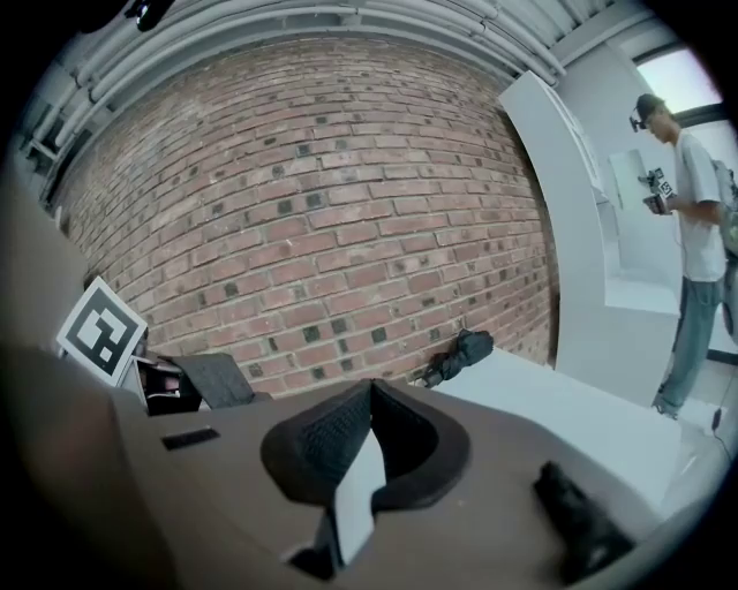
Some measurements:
The scene depth at the spot at pixel column 510, row 266 is 597 mm.
The actual distance between the spot at pixel column 364, row 362 and the spot at pixel column 360, row 304 is close to 170 mm.
distance from the spot at pixel column 361, row 292 to the spot at pixel column 349, row 166 is roughly 370 mm
The range from the camera to the spot at pixel column 361, row 292 is 471 mm.
The vector from the spot at pixel column 460, row 438 to the spot at pixel column 309, row 373 has a length of 490 mm.
